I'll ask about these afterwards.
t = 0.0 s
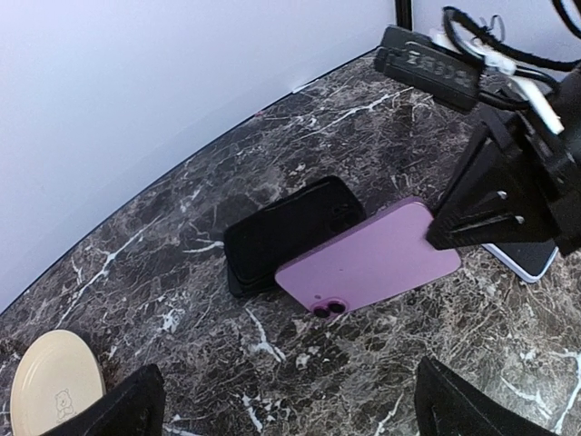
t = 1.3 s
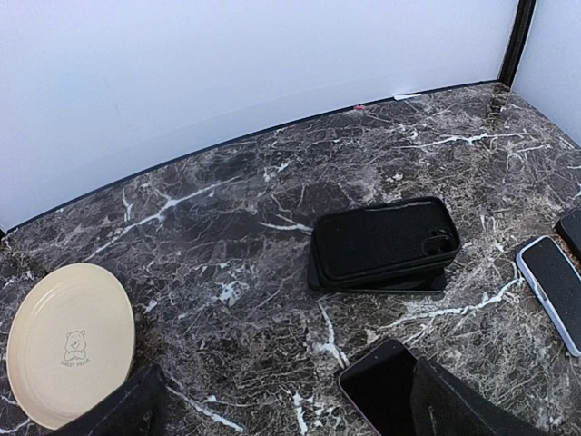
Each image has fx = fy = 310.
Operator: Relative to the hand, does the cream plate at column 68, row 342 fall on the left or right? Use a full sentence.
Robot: For alignment with the cream plate at column 68, row 342, the direction of travel is left.
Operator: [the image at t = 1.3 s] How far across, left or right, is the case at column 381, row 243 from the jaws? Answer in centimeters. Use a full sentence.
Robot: The side-to-side move that centers the gripper on the case at column 381, row 243 is 9.6 cm right.
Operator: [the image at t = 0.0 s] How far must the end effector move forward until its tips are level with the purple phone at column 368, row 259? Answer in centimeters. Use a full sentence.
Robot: Depth-wise, along the approach, the purple phone at column 368, row 259 lies in front of the fingers by 12.7 cm.
